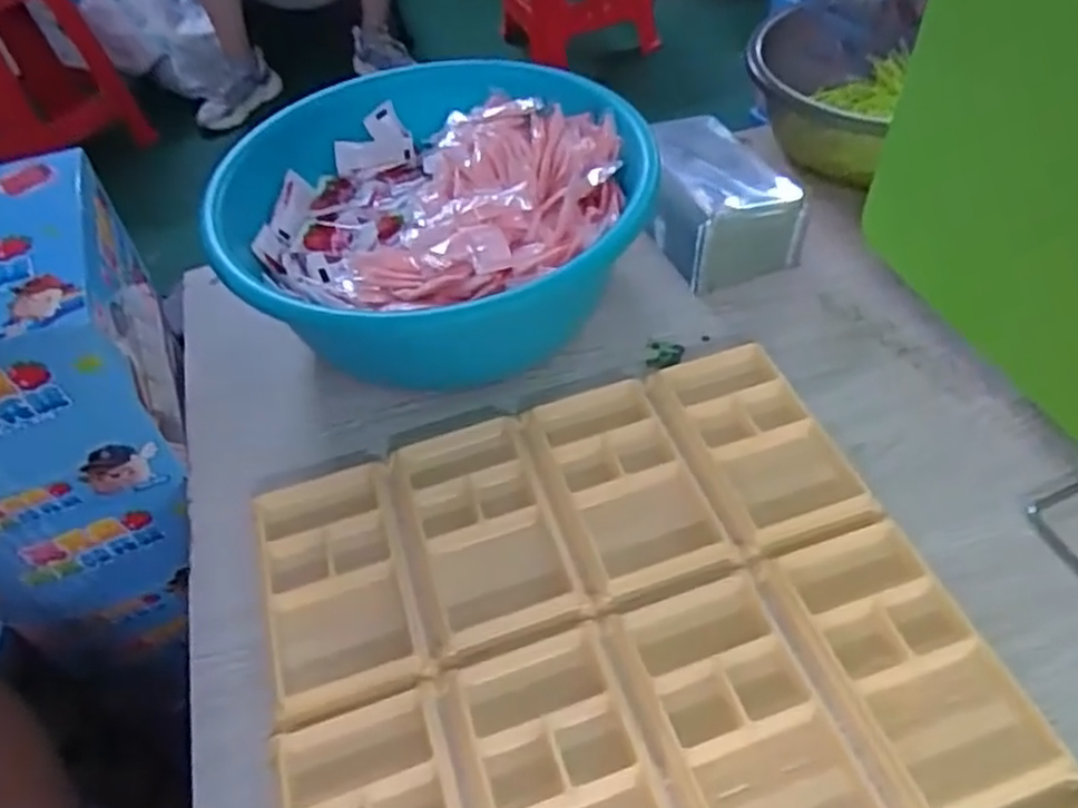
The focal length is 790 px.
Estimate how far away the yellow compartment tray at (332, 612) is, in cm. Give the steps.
Edges: (305, 482), (356, 706)
Real size ≈ 12.2 cm
Apparent size = √((356 − 305)² + (706 − 482)²) = 230 px
Distance from the camera = focal length × real size ÷ apparent size = 790 × 12.2 ÷ 230 = 41.9 cm
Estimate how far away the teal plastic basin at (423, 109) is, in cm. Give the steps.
Edges: (200, 217), (652, 217)
Real size ≈ 31.0 cm
Apparent size = 652 − 200 = 452 px
Distance from the camera = focal length × real size ÷ apparent size = 790 × 31.0 ÷ 452 = 54.2 cm
